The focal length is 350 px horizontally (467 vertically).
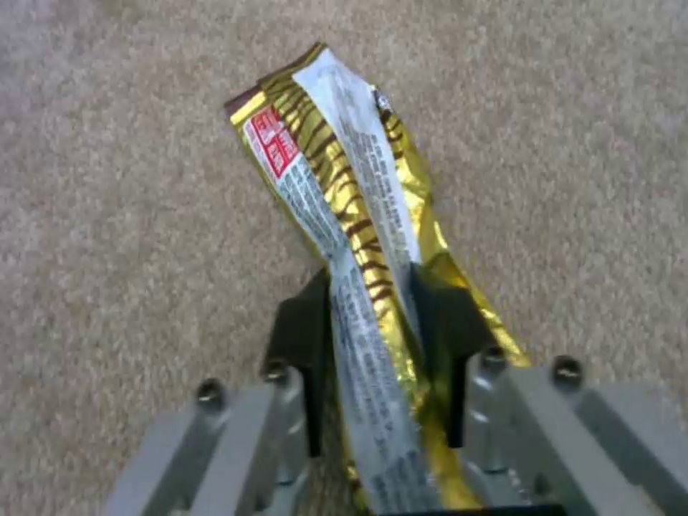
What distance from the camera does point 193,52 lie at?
0.558 feet

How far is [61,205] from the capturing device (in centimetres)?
14.1

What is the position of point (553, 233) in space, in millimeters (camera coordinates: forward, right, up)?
(136, 81, 6)

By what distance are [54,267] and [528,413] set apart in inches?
6.20

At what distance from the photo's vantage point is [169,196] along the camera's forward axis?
0.142 meters

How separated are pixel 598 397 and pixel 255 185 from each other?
121 millimetres

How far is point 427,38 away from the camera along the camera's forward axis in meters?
0.174

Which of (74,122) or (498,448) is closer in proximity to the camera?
(498,448)

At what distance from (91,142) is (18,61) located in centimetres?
5.8

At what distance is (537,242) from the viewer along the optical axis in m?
0.135

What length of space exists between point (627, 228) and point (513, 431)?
10.5cm

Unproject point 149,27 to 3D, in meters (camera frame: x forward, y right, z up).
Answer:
(0.176, -0.097, 0.085)

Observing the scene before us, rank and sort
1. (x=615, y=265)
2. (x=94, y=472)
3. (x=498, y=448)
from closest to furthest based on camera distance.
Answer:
(x=498, y=448)
(x=94, y=472)
(x=615, y=265)

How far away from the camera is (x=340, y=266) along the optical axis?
4.69 inches

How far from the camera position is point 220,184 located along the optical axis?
144 millimetres

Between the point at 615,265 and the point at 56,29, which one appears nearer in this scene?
the point at 615,265

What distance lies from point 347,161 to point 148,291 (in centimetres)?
8.0

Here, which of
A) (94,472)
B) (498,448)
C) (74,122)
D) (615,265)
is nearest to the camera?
(498,448)

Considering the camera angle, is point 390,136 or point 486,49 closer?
point 390,136

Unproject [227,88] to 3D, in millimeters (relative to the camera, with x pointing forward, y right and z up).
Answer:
(162, -53, 57)

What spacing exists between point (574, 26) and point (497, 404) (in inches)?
6.71

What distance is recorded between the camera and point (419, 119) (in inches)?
6.09

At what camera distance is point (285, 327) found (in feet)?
0.314
